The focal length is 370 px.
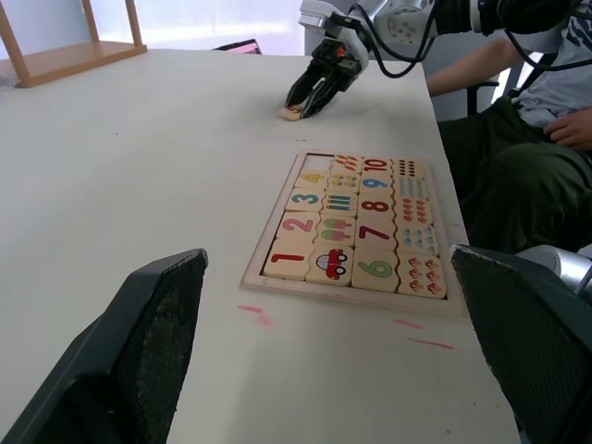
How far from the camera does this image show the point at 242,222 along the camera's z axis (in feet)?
0.913

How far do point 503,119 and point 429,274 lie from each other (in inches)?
35.60

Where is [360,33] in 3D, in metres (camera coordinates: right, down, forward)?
(0.080, -0.230, 0.446)

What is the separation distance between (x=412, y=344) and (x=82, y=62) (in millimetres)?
729

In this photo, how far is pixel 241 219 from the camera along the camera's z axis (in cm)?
28.0

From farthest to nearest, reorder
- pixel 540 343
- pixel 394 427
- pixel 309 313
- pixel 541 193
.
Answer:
pixel 541 193, pixel 309 313, pixel 394 427, pixel 540 343

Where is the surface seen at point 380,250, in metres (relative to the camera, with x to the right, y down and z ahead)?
(0.057, 0.020, 0.245)

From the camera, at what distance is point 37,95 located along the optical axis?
0.533 meters

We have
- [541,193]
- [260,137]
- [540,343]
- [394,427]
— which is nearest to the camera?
[540,343]

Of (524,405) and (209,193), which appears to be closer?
(524,405)

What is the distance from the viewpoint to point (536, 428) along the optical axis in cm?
6.8

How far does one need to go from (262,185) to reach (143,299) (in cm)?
26.4

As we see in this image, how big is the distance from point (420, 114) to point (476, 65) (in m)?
0.627

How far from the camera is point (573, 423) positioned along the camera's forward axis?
61 millimetres

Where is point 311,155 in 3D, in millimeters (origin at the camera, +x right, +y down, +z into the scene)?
(16, -67, 376)

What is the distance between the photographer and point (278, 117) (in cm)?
46.9

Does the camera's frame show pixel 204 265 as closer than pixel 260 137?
Yes

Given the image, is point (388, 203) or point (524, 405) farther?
point (388, 203)

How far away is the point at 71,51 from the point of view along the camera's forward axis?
0.731m

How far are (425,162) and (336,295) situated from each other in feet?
0.689

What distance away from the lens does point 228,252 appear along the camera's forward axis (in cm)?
24.9

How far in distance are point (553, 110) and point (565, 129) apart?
0.077 meters

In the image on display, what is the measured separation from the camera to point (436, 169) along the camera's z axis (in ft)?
1.163
